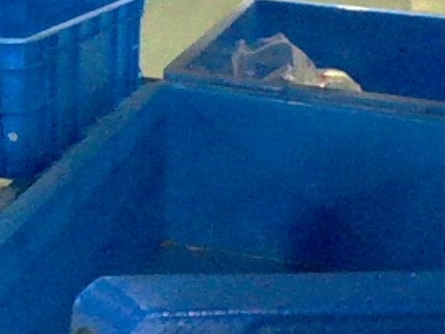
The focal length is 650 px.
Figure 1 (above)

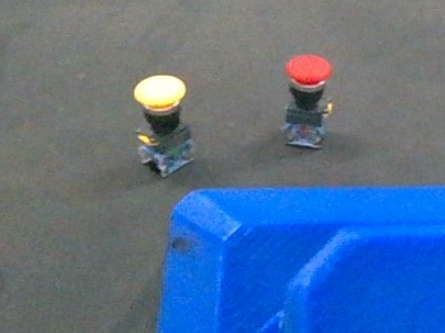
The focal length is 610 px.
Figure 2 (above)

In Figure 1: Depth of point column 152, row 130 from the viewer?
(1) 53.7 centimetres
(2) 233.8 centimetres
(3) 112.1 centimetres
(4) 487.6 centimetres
1
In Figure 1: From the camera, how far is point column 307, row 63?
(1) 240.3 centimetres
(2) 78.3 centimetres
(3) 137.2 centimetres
2
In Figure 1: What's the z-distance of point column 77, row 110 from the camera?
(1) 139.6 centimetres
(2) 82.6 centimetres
2
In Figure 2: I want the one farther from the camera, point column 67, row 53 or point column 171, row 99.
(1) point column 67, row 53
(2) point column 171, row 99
1
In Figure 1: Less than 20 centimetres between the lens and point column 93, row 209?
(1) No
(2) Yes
1
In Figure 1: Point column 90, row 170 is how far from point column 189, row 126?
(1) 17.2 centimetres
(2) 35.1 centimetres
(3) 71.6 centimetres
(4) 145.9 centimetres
1
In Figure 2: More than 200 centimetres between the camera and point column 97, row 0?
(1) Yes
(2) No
2
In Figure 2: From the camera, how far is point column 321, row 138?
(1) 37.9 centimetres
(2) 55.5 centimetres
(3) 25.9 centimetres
2
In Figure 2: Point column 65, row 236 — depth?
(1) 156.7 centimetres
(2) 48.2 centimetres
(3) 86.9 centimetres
2
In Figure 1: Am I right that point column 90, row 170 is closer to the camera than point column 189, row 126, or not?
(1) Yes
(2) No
1
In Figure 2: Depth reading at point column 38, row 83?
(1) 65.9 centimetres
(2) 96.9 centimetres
1
